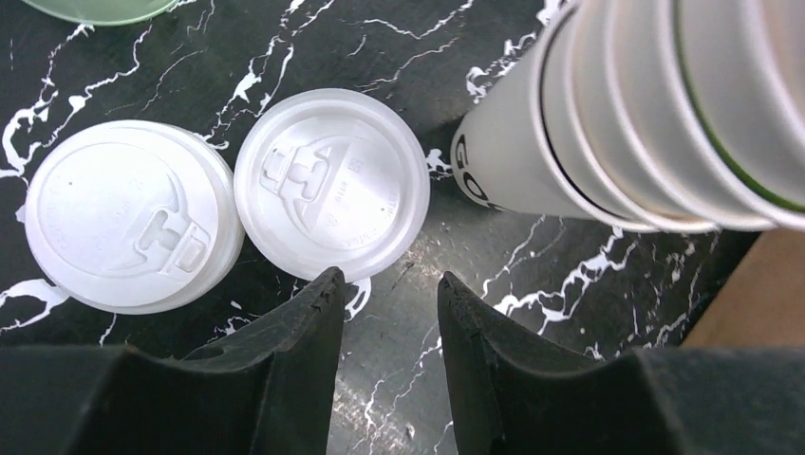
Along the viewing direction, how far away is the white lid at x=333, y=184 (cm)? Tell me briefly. About 19.9 centimetres.
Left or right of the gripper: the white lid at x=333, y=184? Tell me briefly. Left, no doubt.
